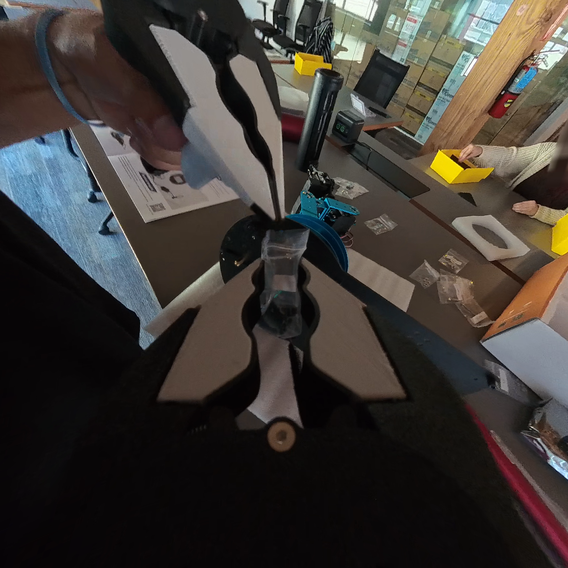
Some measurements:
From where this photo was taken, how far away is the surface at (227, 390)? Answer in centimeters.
Its depth is about 6.6 centimeters.

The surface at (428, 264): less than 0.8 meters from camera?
yes

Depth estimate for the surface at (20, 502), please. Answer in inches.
5.0 inches, roughly.

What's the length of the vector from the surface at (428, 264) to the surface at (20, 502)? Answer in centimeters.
Roughly 54.0 centimeters.

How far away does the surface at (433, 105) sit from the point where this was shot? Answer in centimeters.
Somewhere near 341.7 centimeters.

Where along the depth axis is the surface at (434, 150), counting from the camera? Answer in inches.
It's about 90.7 inches away.

